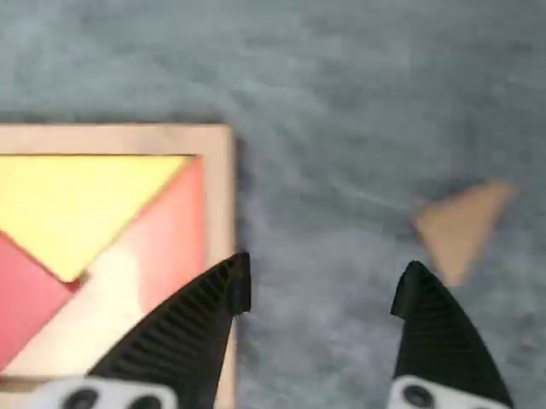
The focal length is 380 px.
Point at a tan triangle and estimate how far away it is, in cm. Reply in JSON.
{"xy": [461, 225], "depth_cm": 14.3}
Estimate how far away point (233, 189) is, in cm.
14.2
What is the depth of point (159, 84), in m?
0.136
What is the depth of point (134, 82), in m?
0.136
